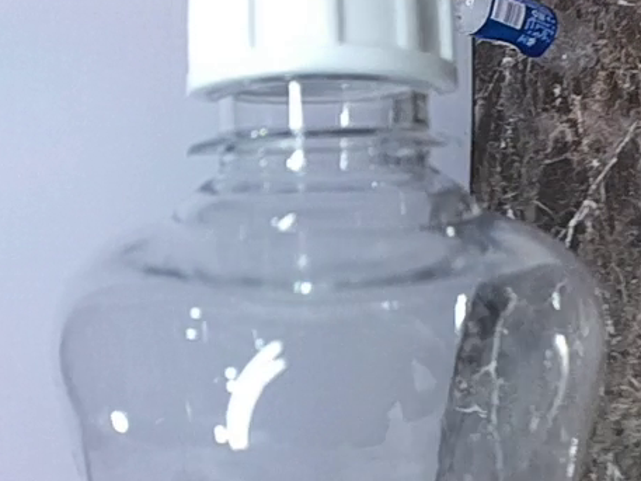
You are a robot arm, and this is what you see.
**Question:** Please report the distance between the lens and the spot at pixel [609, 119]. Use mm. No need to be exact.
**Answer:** 399

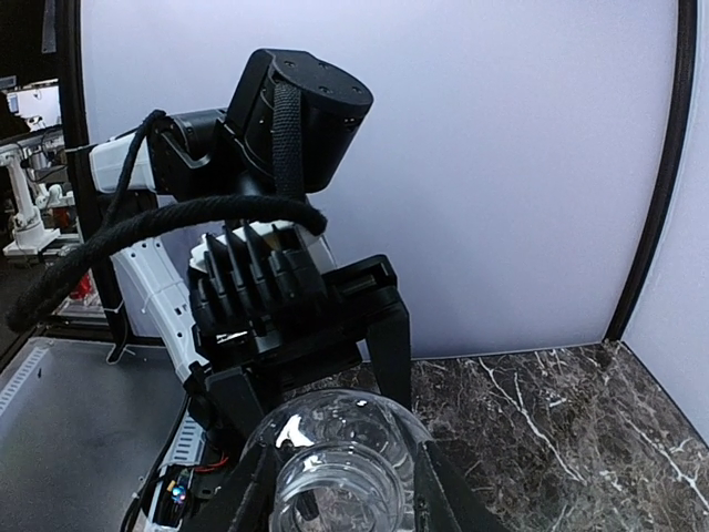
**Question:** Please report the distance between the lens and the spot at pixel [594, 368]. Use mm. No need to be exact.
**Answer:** 582

